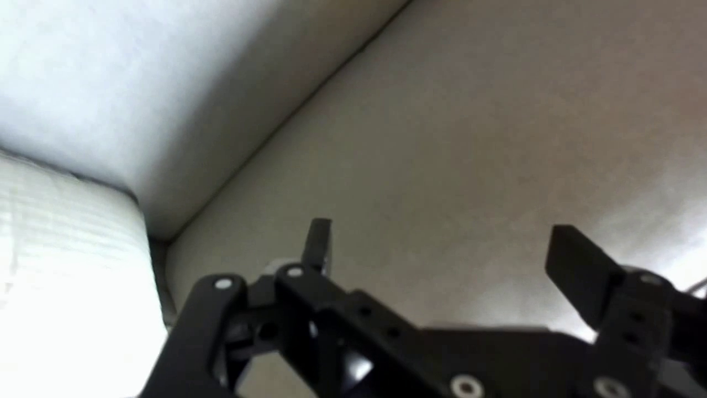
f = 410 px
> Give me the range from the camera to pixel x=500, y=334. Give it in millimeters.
95 millimeters
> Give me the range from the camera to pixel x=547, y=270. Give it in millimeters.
161 millimeters
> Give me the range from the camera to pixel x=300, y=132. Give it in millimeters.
554 millimeters
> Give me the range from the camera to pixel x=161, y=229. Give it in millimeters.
603 millimeters
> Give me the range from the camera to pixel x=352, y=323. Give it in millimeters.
87 millimeters
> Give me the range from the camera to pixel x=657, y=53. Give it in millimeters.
376 millimeters
